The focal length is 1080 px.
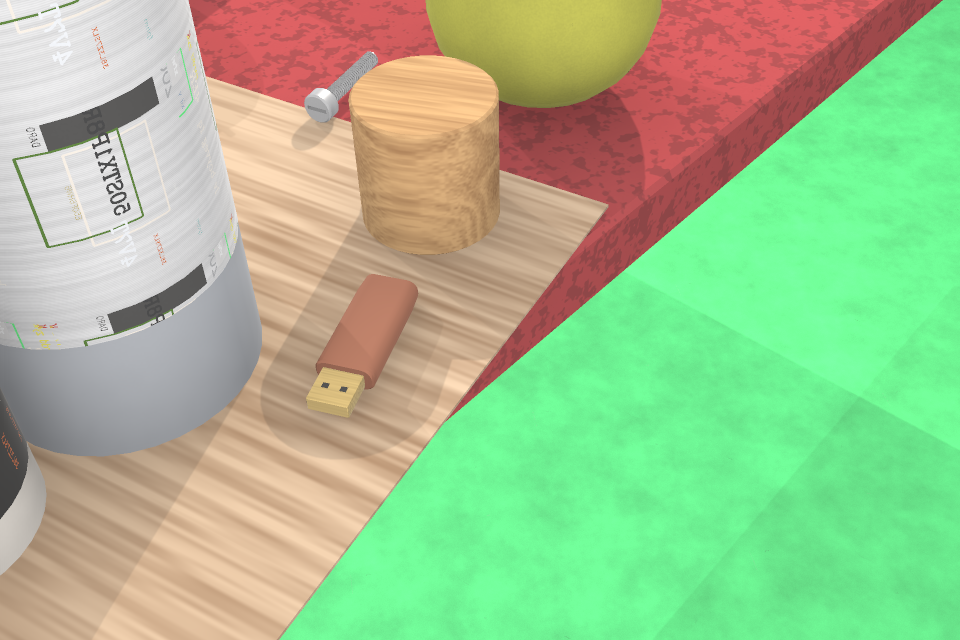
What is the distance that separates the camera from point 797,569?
115.7 cm

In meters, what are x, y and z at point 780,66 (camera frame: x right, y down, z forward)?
(0.115, -0.097, 0.413)

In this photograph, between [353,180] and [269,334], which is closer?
[269,334]

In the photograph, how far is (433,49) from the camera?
0.428 meters

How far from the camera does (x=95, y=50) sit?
0.212 metres

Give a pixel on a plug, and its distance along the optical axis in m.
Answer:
(361, 343), 0.298 m

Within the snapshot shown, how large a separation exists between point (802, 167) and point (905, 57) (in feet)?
1.311

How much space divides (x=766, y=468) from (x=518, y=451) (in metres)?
0.288

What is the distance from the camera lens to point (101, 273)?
0.243 m

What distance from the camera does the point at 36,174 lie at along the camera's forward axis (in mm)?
221

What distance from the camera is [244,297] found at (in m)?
0.290

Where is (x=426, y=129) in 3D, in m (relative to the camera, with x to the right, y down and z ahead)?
(-0.015, -0.054, 0.308)

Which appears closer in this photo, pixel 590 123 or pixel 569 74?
pixel 569 74

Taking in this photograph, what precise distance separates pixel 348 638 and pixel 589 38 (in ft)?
2.898

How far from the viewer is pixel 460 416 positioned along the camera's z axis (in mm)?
1321

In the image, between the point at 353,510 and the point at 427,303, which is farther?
the point at 427,303

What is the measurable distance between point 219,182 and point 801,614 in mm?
1000

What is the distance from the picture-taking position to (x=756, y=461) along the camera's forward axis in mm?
1262
